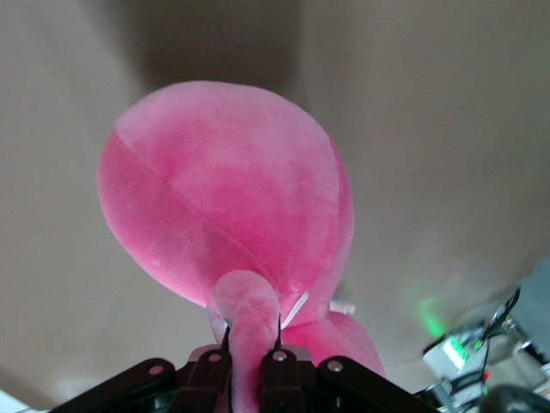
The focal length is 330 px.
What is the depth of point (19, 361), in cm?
50.5
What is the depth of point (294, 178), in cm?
17.4
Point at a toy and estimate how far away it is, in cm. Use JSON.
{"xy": [226, 194], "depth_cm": 16.4}
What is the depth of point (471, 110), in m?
0.43
